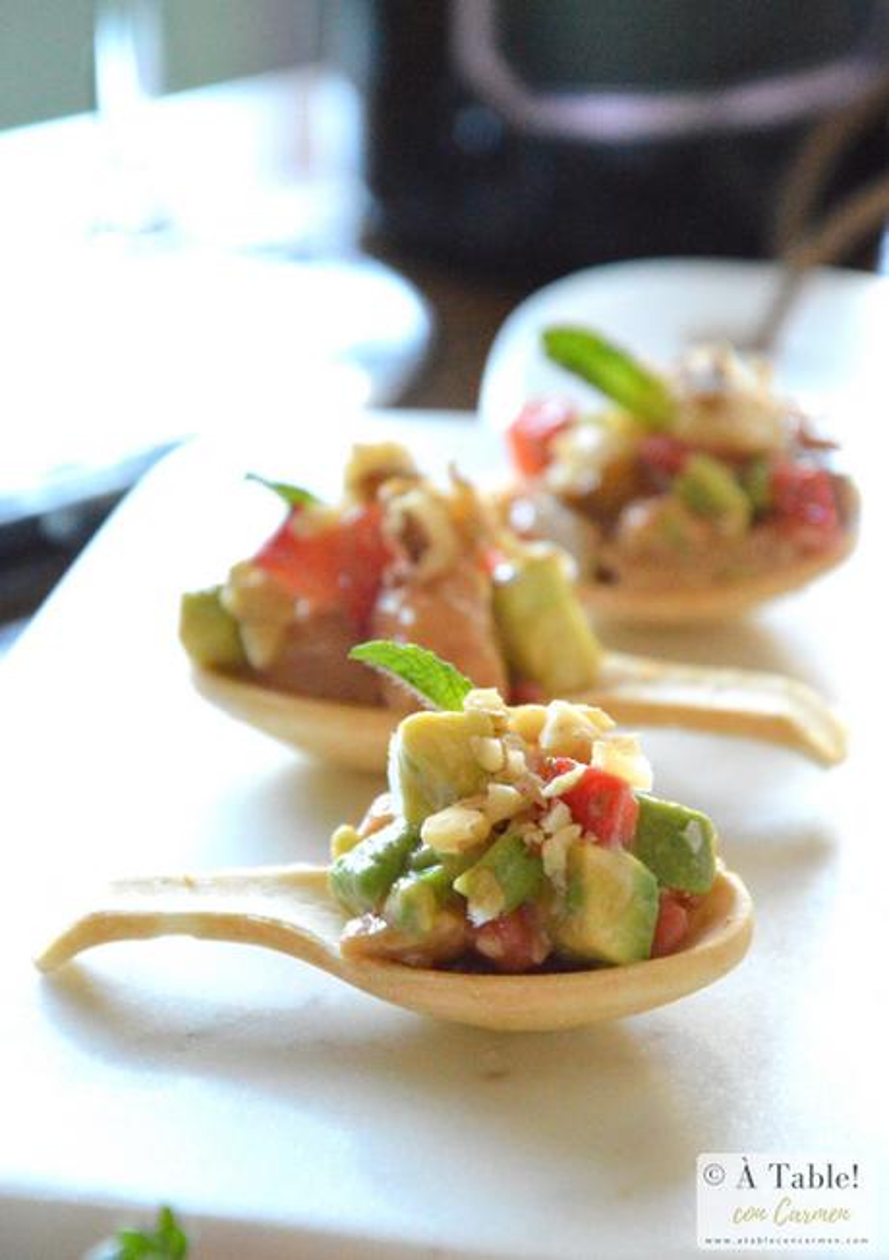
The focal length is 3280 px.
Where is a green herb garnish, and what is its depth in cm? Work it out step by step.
Position in the image: (611, 373)
Edges: (545, 329), (673, 416)
Size in pixels = sqrt((673 - 545)**2 + (416 - 329)**2) = 155 px
True size ~ 2.9 cm
Distance = focal length * true size / size in pixels = 3280 * 2.9 / 155 = 61.4 cm
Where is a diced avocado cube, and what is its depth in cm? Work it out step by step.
Position in the image: (545, 625)
Edges: (520, 561), (571, 692)
Size in pixels = sqrt((571 - 520)**2 + (692 - 561)**2) = 141 px
True size ~ 2.3 cm
Distance = focal length * true size / size in pixels = 3280 * 2.3 / 141 = 53.5 cm
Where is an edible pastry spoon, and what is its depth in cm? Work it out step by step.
Position in the image: (395, 982)
Edges: (76, 918), (725, 971)
Size in pixels = sqrt((725 - 76)**2 + (971 - 918)**2) = 651 px
True size ~ 9.4 cm
Distance = focal length * true size / size in pixels = 3280 * 9.4 / 651 = 47.4 cm
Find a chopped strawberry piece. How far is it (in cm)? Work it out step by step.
Position in the image: (331, 561)
Edges: (256, 555), (385, 565)
Size in pixels = sqrt((385 - 256)**2 + (565 - 555)**2) = 129 px
True size ~ 2.2 cm
Distance = focal length * true size / size in pixels = 3280 * 2.2 / 129 = 55.9 cm
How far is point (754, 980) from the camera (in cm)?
48.8
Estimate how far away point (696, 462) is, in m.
0.604
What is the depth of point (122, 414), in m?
0.718
